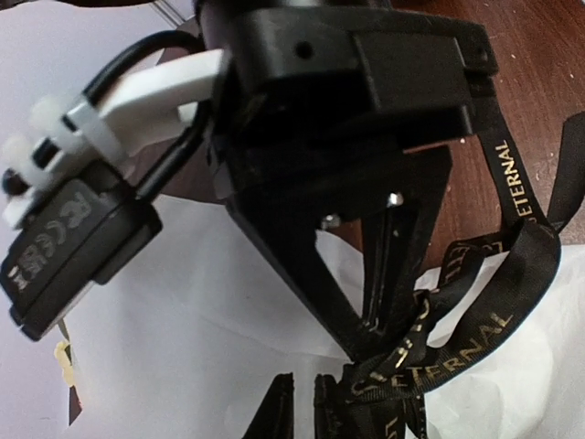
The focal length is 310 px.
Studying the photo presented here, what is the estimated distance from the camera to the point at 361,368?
3.78 inches

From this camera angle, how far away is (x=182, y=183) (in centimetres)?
33.4

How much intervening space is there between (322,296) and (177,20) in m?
0.80

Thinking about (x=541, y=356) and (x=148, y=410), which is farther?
(x=148, y=410)

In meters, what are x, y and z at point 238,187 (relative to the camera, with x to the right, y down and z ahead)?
(-0.014, -0.009, 0.066)

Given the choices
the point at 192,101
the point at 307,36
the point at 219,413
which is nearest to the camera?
the point at 307,36

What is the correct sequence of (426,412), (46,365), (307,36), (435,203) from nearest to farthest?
(307,36) < (435,203) < (426,412) < (46,365)

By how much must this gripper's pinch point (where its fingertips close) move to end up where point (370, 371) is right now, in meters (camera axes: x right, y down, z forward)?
(0.023, -0.005, 0.001)

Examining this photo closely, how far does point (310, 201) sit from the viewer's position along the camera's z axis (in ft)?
0.24

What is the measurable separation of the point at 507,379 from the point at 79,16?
2.522ft

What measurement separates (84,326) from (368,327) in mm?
210

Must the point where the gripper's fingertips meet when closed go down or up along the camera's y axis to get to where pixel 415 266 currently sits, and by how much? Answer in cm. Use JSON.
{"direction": "up", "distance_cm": 4.1}

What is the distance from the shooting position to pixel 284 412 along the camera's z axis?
2.87 inches

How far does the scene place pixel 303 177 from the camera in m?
0.07

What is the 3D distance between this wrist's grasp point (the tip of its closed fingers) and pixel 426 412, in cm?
7.3

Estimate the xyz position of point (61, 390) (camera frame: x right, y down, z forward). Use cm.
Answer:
(-38.5, 26.2, 34.6)

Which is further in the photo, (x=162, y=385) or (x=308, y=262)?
(x=162, y=385)

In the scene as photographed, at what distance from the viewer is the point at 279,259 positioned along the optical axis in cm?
7.5

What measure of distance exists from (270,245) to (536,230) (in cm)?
12.1

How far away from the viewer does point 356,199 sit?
7.7cm

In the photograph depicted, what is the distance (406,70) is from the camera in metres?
0.05

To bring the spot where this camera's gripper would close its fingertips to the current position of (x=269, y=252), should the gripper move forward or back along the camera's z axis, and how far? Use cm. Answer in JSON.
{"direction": "back", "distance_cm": 1.9}

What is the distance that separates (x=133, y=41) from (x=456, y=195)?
68.6 centimetres

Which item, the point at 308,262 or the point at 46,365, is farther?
the point at 46,365

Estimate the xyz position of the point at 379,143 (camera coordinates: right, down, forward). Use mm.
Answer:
(21, -22, 76)

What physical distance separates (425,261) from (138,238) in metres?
0.17

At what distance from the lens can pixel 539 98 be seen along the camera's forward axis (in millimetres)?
176
